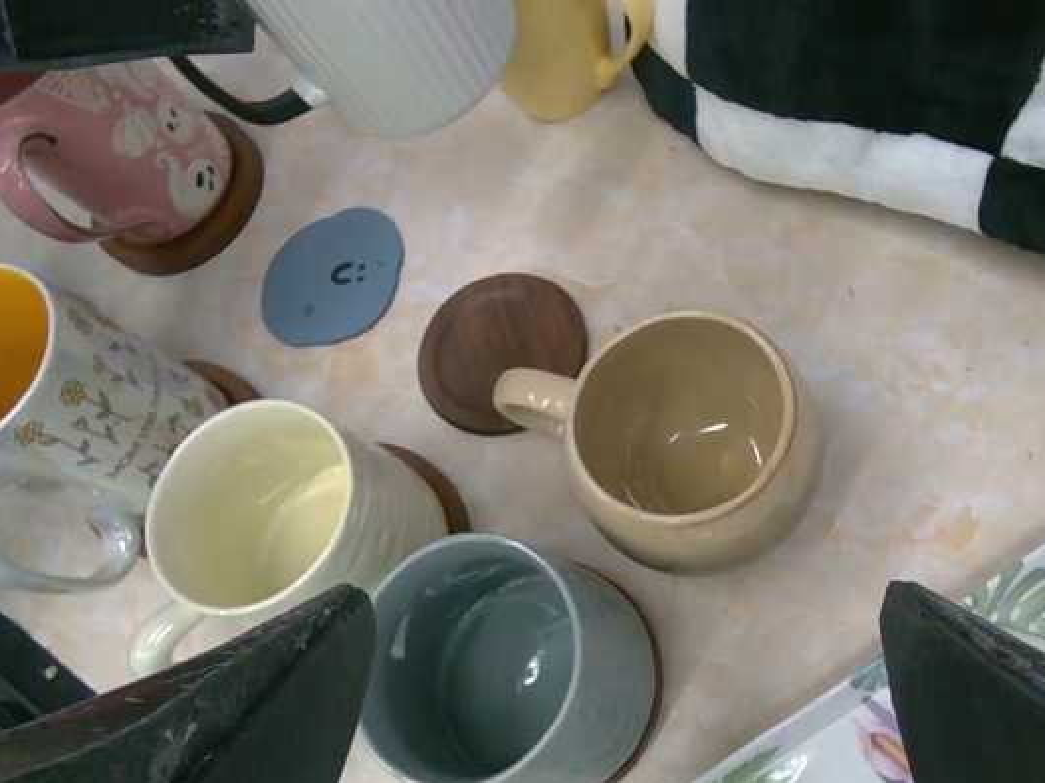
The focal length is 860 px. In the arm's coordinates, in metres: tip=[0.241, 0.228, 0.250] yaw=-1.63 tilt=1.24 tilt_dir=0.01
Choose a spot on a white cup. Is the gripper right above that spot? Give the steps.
White cup: at (288, 514)
Spot straight below the gripper: (741, 724)
Offset right in the image ≈ -0.213 m
Offset up in the image ≈ 0.100 m
Image right, in the arm's axes = (cos(yaw), sin(yaw)) = (cos(-1.63), sin(-1.63)) = (-0.059, -0.998)
Image up, in the arm's axes = (-sin(yaw), cos(yaw)) = (0.998, -0.059)
Move = offset right × image right + offset up × image up = -0.213 × (-0.059, -0.998) + 0.100 × (0.998, -0.059) = (0.112, 0.207) m
Goal = tip + move = (0.241, 0.228) + (0.112, 0.207) = (0.353, 0.435) m
Length of the move = √(0.112² + 0.207²) = 0.235 m
Lined up (within 0.02 m)? 0.235 ≥ 0.02, so no
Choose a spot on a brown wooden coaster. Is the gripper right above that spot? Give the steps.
Brown wooden coaster: at (504, 326)
Spot straight below the gripper: (741, 724)
Offset right in the image ≈ -0.112 m
Offset up in the image ≈ 0.199 m
Image right, in the arm's axes = (cos(yaw), sin(yaw)) = (cos(-1.63), sin(-1.63)) = (-0.059, -0.998)
Image up, in the arm's axes = (-sin(yaw), cos(yaw)) = (0.998, -0.059)
Move = offset right × image right + offset up × image up = -0.112 × (-0.059, -0.998) + 0.199 × (0.998, -0.059) = (0.205, 0.100) m
Goal = tip + move = (0.241, 0.228) + (0.205, 0.100) = (0.446, 0.328) m
Length of the move = √(0.205² + 0.100²) = 0.228 m
Lined up (within 0.02 m)? 0.228 ≥ 0.02, so no
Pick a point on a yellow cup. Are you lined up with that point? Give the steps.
Yellow cup: at (564, 68)
Spot straight below the gripper: (741, 724)
Offset right in the image ≈ -0.073 m
Offset up in the image ≈ 0.323 m
Image right, in the arm's axes = (cos(yaw), sin(yaw)) = (cos(-1.63), sin(-1.63)) = (-0.059, -0.998)
Image up, in the arm's axes = (-sin(yaw), cos(yaw)) = (0.998, -0.059)
Move = offset right × image right + offset up × image up = -0.073 × (-0.059, -0.998) + 0.323 × (0.998, -0.059) = (0.327, 0.054) m
Goal = tip + move = (0.241, 0.228) + (0.327, 0.054) = (0.568, 0.282) m
Length of the move = √(0.327² + 0.054²) = 0.331 m
Lined up (within 0.02 m)? 0.331 ≥ 0.02, so no
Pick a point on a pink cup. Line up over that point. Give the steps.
Pink cup: at (96, 129)
Spot straight below the gripper: (741, 724)
Offset right in the image ≈ -0.297 m
Offset up in the image ≈ 0.277 m
Image right, in the arm's axes = (cos(yaw), sin(yaw)) = (cos(-1.63), sin(-1.63)) = (-0.059, -0.998)
Image up, in the arm's axes = (-sin(yaw), cos(yaw)) = (0.998, -0.059)
Move = offset right × image right + offset up × image up = -0.297 × (-0.059, -0.998) + 0.277 × (0.998, -0.059) = (0.294, 0.280) m
Goal = tip + move = (0.241, 0.228) + (0.294, 0.280) = (0.535, 0.508) m
Length of the move = √(0.294² + 0.280²) = 0.406 m
Lined up already (within 0.02 m)? 0.406 ≥ 0.02, so no
